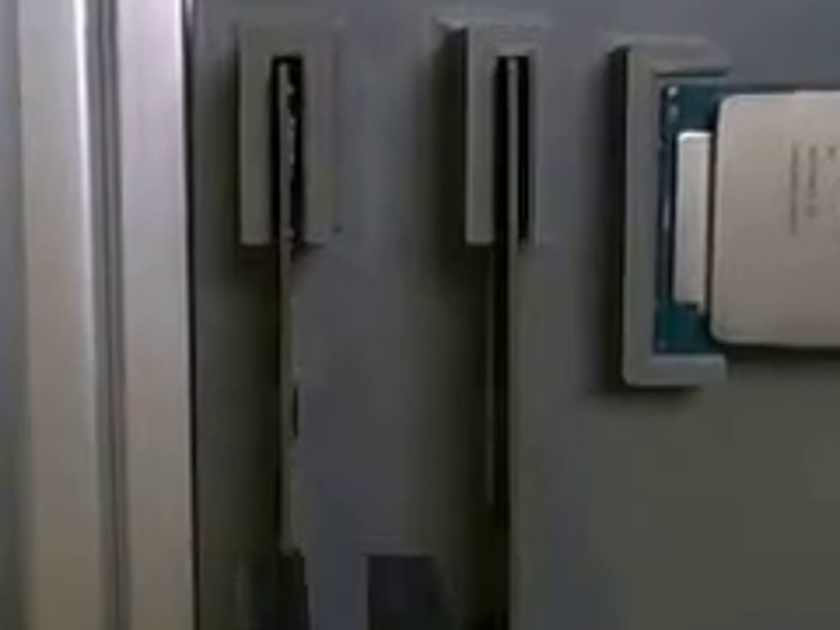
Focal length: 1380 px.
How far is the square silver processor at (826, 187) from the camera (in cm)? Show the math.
True size ≈ 4.2 cm
Endpoints: (826, 92), (826, 344)
Size in pixels = 344 - 92 = 252 px
Distance = focal length · true size / size in pixels = 1380 · 4.2 / 252 = 23.0 cm
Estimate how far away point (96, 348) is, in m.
0.256
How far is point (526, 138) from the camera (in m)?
0.222
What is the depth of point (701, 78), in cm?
23.0
